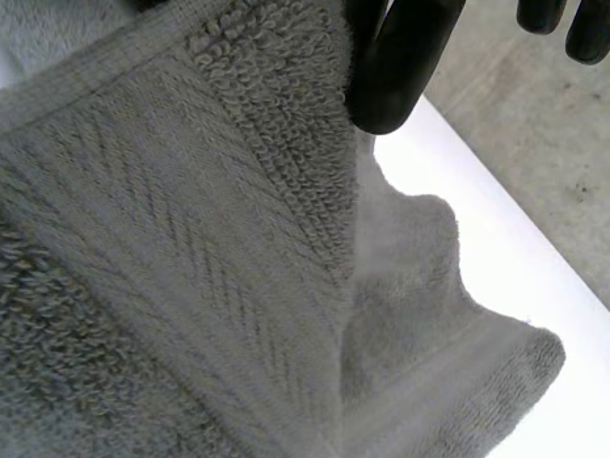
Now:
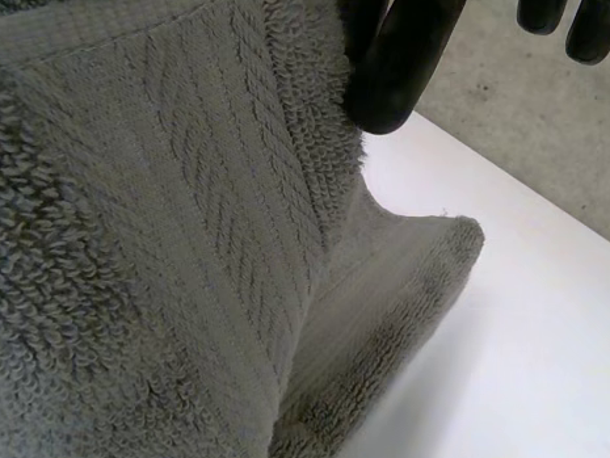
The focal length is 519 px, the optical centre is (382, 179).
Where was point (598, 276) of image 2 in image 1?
out of view
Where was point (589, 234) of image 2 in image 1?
out of view
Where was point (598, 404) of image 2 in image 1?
out of view
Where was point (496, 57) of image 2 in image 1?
[604, 163]
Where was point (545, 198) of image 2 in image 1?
out of view
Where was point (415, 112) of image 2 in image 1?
[505, 191]
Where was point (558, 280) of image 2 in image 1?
out of view
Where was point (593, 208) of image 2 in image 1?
out of view
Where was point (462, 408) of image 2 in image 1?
out of view
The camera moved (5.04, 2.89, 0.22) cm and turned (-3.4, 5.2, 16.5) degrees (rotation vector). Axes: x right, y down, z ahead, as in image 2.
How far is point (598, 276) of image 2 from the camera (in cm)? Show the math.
In image 1: out of view, so can't triangulate
Estimated depth ≈ 54.7 cm
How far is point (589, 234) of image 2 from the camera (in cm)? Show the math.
In image 1: out of view, so can't triangulate
Estimated depth ≈ 63.8 cm
